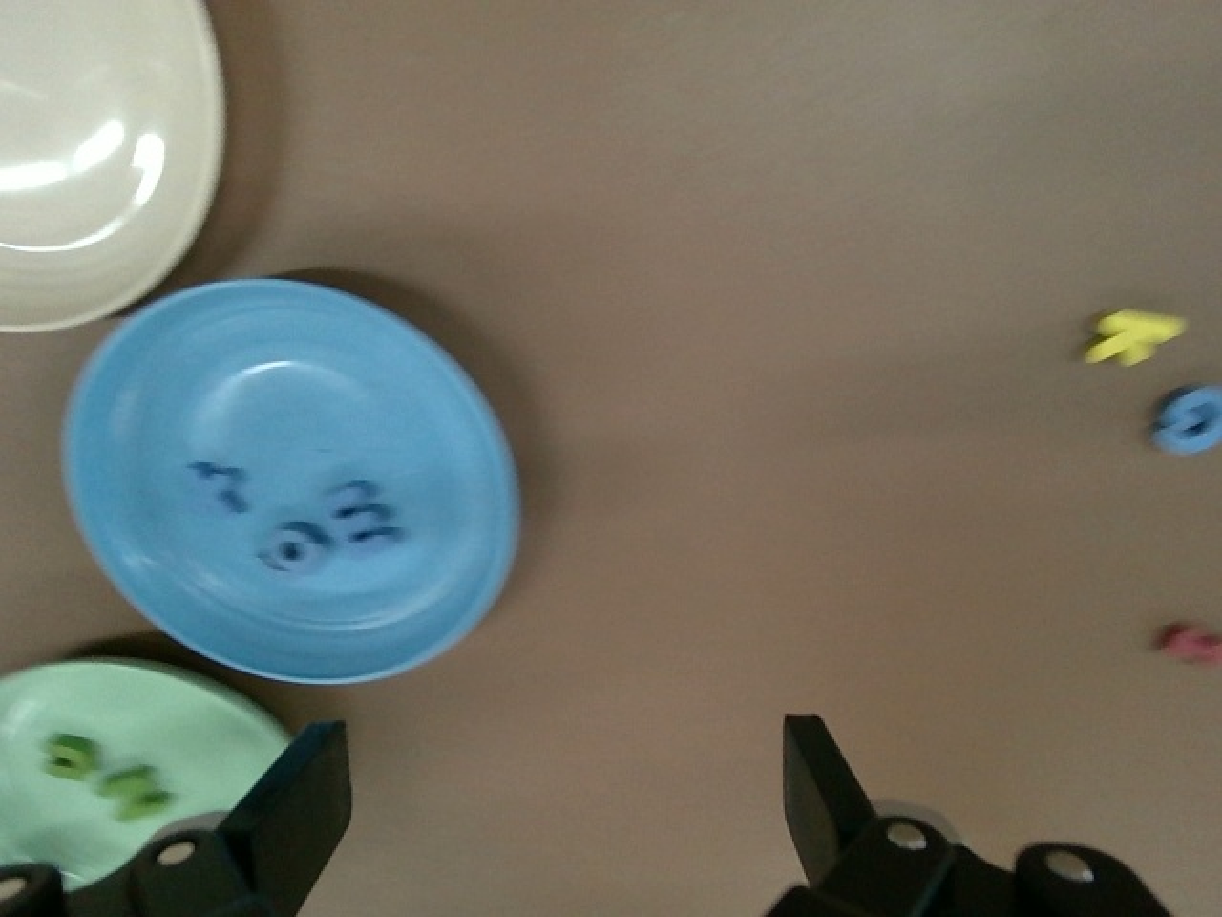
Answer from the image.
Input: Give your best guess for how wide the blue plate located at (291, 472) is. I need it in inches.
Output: 7.9
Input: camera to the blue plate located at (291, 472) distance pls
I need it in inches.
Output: 13.8
